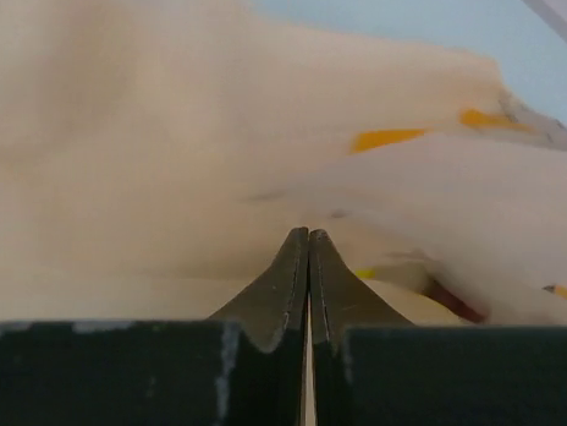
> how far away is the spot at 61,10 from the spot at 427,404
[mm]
302
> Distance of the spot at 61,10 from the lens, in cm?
27
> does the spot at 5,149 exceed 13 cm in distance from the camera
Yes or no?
yes
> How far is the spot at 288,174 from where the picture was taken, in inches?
11
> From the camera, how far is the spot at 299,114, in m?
0.28
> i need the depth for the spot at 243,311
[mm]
87
